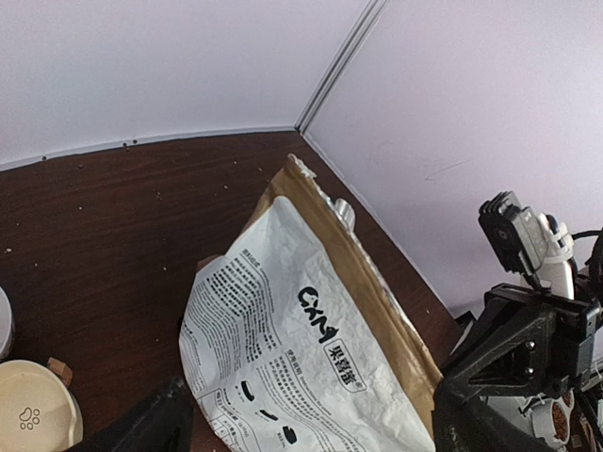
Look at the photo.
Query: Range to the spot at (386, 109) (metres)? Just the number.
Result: 0.744
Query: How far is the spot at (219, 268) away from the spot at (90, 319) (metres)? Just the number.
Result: 0.239
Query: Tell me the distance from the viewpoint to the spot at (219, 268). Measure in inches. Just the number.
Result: 9.9
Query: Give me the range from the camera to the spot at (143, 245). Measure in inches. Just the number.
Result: 17.4
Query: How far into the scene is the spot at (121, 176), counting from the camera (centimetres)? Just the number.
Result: 49.4
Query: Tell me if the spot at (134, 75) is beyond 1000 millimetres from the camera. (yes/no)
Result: no
